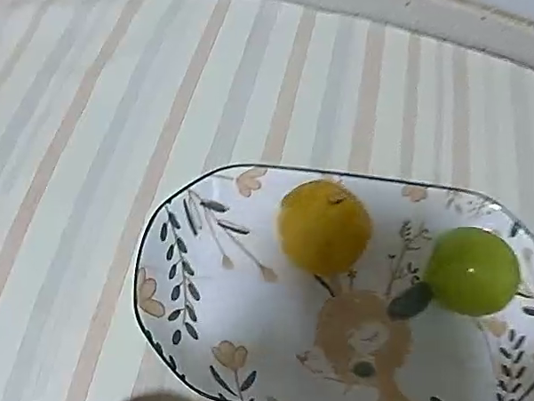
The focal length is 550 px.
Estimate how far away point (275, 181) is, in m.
0.362
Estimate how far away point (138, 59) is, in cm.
43.3
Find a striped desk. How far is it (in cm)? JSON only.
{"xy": [29, 192], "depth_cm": 37.6}
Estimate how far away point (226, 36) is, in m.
0.448
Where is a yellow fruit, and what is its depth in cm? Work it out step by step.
Position in the image: (322, 225)
Edges: (282, 200), (362, 254)
Size in pixels = √((362 - 282)² + (254 - 200)²) = 97 px
True size ≈ 5.7 cm
Depth = focal length × true size / size in pixels = 550 × 5.7 / 97 = 32.3 cm
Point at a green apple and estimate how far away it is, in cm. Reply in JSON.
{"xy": [474, 270], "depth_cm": 30.4}
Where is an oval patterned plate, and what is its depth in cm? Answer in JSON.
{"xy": [174, 297], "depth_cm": 33.5}
